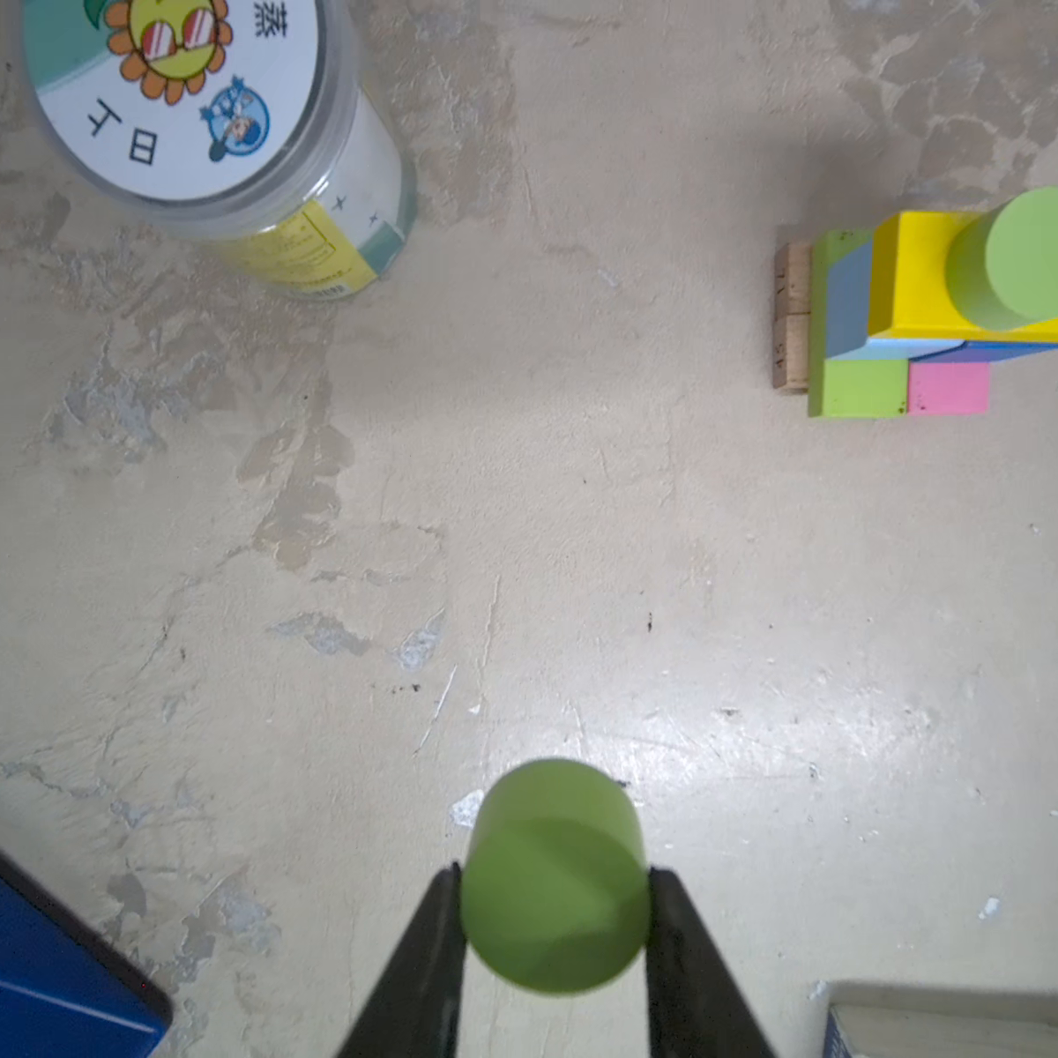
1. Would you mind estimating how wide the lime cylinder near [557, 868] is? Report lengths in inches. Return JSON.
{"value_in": 1.1}
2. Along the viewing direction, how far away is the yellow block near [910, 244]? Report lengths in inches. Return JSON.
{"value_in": 6.4}
